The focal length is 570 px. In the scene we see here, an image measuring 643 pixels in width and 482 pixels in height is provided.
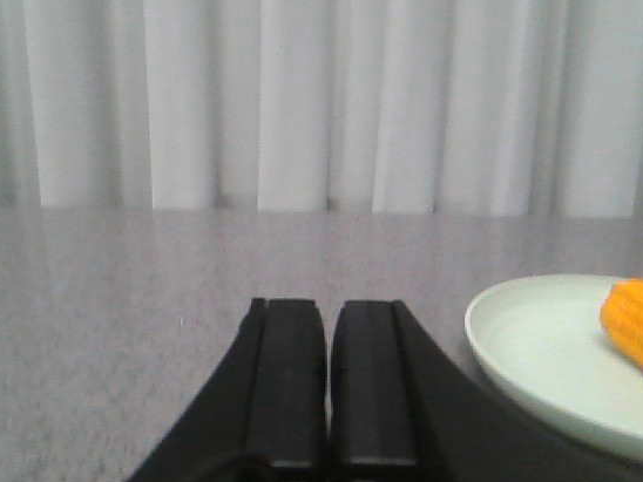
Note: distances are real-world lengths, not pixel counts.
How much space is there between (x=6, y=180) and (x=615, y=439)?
74.3 cm

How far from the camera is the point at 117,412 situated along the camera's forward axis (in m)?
0.32

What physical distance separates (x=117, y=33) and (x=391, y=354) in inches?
27.20

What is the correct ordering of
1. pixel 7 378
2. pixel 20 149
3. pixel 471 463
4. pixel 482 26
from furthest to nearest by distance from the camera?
pixel 20 149 > pixel 482 26 > pixel 7 378 > pixel 471 463

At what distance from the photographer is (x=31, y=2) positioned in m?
0.66

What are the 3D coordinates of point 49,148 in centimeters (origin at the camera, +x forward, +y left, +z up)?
(71.7, 33.5, 11.5)

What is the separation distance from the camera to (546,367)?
35.1 centimetres

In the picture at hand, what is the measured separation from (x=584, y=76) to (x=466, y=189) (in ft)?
0.60

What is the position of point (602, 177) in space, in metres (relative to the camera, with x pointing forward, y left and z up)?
(0.687, -0.338, 0.076)

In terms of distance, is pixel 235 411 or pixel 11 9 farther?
pixel 11 9

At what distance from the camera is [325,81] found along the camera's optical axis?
2.211 ft

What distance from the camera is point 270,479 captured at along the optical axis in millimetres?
73

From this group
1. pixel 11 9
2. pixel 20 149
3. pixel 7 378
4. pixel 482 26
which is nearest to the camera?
pixel 7 378

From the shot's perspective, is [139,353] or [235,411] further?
[139,353]

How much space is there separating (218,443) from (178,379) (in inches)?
11.37

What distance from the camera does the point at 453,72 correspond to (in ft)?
2.16

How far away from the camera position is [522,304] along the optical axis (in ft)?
1.35

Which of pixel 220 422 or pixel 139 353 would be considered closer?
pixel 220 422

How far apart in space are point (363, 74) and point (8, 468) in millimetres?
526

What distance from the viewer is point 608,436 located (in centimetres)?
26.2

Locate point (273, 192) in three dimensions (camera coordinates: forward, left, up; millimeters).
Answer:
(708, 59, 59)

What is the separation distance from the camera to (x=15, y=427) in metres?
0.30

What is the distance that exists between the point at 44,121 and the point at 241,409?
2.379ft
